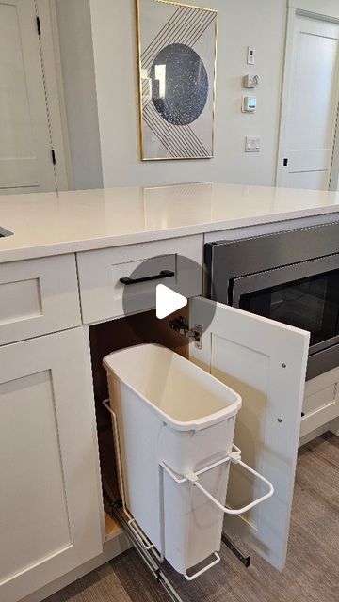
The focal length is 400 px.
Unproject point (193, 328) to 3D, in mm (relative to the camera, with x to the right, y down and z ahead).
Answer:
(61, 71, 1013)

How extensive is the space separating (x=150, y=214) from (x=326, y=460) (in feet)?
3.64

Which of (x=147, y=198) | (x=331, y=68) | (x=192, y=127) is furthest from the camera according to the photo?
(x=331, y=68)

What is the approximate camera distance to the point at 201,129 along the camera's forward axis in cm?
285

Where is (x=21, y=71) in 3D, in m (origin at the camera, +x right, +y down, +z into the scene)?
(-0.96, -1.49, 2.57)

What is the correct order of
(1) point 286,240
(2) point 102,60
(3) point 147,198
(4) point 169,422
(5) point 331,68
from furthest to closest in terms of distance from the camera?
(5) point 331,68, (2) point 102,60, (3) point 147,198, (1) point 286,240, (4) point 169,422

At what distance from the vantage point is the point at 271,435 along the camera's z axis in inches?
34.6

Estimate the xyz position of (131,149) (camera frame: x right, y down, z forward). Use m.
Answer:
(-0.25, -0.98, 2.56)

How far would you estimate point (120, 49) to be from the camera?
2.34m

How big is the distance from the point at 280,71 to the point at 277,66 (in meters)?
0.04

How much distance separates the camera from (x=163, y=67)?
253cm

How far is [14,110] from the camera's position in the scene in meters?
2.61

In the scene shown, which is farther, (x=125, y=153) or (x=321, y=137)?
(x=321, y=137)

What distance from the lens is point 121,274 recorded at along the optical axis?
83 cm

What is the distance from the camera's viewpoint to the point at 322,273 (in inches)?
48.9

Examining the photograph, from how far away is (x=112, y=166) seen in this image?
8.26 feet

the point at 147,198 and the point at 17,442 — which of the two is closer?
the point at 17,442

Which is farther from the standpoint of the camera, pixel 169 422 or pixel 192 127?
pixel 192 127

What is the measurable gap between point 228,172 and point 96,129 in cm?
117

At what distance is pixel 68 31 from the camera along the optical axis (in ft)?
8.09

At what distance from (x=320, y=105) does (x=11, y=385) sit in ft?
12.5

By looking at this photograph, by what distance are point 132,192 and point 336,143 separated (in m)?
3.05

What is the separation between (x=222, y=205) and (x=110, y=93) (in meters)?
1.62
